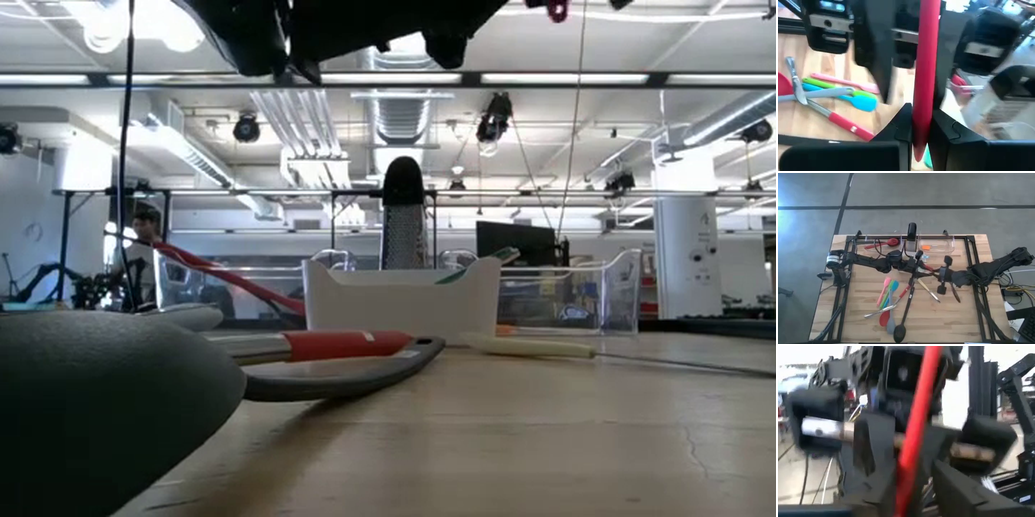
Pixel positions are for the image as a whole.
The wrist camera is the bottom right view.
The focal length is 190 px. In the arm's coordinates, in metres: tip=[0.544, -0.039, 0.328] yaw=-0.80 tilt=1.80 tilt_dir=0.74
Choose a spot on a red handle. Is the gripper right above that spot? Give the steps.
Red handle: pixel (913, 439)
Going straight down, the gripper lands at: (917, 485)
Offset right in the image ≈ 0.001 m
Offset up in the image ≈ -0.008 m (measured in the arm's xy plane; from this camera angle, the point appears above the landing spot)
Image right, in the arm's axes = (cos(yaw), sin(yaw)) = (cos(-0.80), sin(-0.80)) = (0.697, -0.717)
Image up, in the arm's axes = (-sin(yaw), cos(yaw)) = (0.717, 0.697)
Move = offset right × image right + offset up × image up = 0.001 × (0.697, -0.717) + (-0.008) × (0.717, 0.697) = (-0.005, -0.006) m
New position = tip + move = (0.544, -0.039) + (-0.005, -0.006) = (0.539, -0.045) m
Distance to move = √((-0.005)² + (-0.006)²) = 0.008 m
Lined up (within 0.02 m)? 0.008 < 0.02, so yes
